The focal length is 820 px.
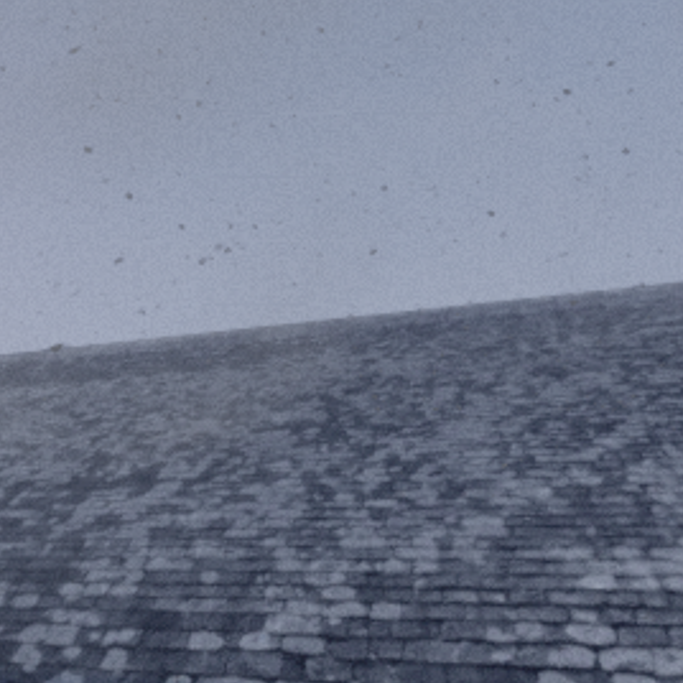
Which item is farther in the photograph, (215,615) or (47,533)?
(47,533)

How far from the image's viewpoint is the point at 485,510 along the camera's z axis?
932cm

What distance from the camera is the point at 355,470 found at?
10417 millimetres

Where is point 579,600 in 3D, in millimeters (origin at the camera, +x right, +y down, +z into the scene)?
(2152, 2445, 7900)

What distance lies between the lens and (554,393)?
1170 centimetres

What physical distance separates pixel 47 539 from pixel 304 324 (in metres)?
6.91

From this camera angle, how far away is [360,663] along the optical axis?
289 inches

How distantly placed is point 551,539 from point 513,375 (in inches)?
156

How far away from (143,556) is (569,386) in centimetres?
619

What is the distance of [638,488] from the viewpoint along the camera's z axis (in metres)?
9.43

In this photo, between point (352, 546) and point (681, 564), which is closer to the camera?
point (681, 564)

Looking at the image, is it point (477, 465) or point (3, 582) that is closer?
point (3, 582)

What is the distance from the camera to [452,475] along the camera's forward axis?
33.0 feet

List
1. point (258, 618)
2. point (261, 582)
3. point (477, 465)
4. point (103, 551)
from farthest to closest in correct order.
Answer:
point (477, 465) → point (103, 551) → point (261, 582) → point (258, 618)

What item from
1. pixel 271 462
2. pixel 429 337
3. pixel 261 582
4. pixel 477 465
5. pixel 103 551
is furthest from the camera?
pixel 429 337

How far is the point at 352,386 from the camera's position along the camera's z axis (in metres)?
12.9

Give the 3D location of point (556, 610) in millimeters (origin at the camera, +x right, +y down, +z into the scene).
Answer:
(1935, 2520, 7797)

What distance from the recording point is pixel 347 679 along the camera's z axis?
7.16 m

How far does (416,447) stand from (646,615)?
3.73 metres

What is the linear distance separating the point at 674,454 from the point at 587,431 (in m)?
0.99

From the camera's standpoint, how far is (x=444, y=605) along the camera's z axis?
7.98 m

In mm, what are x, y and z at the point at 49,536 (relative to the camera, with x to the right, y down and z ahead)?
(-3733, 2508, 9786)

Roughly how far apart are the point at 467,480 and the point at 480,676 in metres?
3.08
